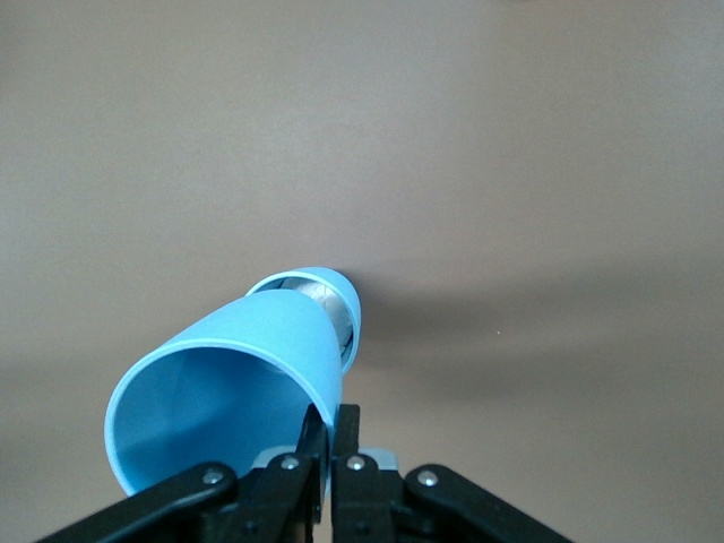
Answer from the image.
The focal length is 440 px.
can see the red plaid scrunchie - 0.
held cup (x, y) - (239, 396)
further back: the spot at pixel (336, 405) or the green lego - Not in frame.
